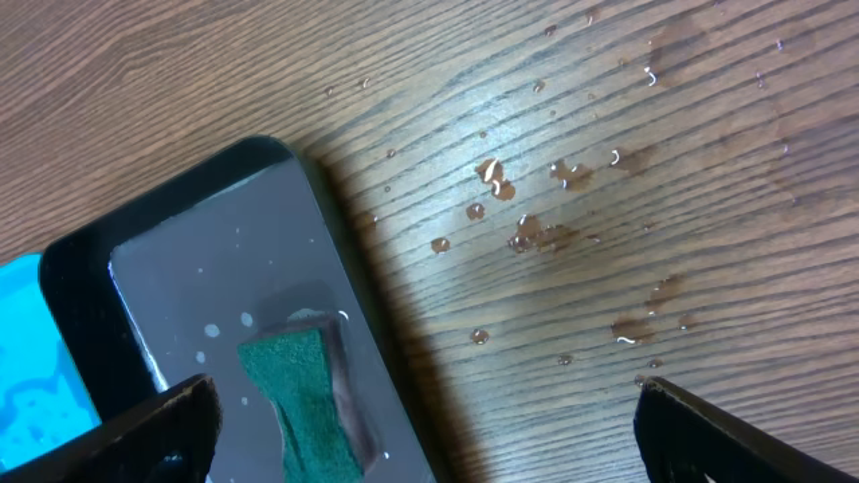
(1) What's the approach-axis offset to the green sponge from the fingertips?
Solution: Looks like 11.4 cm.
(2) Sideways, where's the green sponge compared to the fingertips?
Solution: Just about 7.6 cm to the left.
